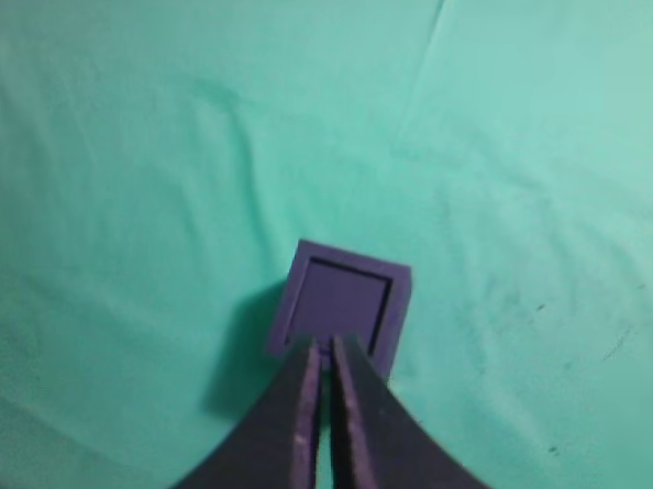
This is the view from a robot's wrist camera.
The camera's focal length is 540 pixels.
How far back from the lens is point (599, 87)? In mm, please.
442
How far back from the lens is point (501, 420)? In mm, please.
401
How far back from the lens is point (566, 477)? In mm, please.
385
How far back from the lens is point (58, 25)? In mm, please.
566
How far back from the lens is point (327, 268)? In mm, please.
369
